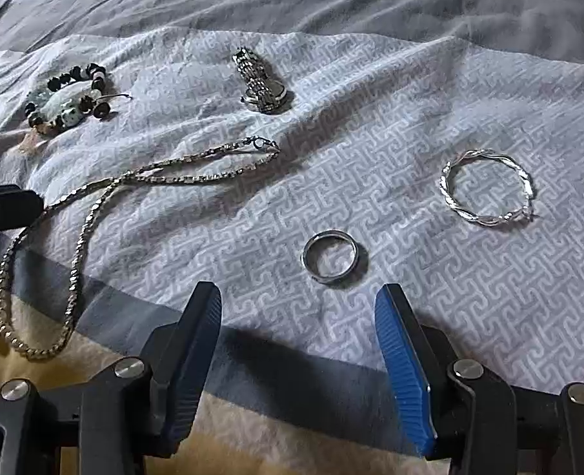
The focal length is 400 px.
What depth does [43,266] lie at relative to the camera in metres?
0.15

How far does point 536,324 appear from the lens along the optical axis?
11.2 centimetres

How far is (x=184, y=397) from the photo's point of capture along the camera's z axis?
0.08 meters

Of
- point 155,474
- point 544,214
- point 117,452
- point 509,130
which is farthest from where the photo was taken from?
point 509,130

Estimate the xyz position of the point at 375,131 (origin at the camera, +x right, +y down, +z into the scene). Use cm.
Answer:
(3.7, -4.6, 16.8)

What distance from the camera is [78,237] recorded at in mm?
160

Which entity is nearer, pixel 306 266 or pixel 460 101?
pixel 306 266

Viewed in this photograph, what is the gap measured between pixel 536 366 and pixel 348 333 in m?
0.06

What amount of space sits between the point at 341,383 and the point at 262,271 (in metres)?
0.05

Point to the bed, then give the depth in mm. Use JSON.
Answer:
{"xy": [417, 10], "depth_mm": 216}

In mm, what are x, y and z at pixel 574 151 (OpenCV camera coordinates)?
(126, -34, 141)

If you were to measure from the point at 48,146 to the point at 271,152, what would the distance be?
0.14 meters

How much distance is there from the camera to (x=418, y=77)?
7.12 inches

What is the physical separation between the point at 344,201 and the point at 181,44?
6.66 inches

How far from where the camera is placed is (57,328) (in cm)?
13.8

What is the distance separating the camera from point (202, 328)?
0.333 feet

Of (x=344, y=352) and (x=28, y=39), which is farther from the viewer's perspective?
(x=28, y=39)

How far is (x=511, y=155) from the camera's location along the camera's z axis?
0.15 m
